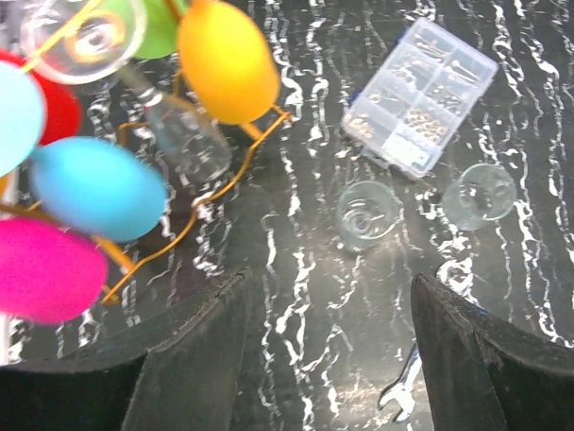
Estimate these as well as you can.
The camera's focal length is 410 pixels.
Say whether the wrench at (397,392) is less than 0.6 metres from the pincer tips.
yep
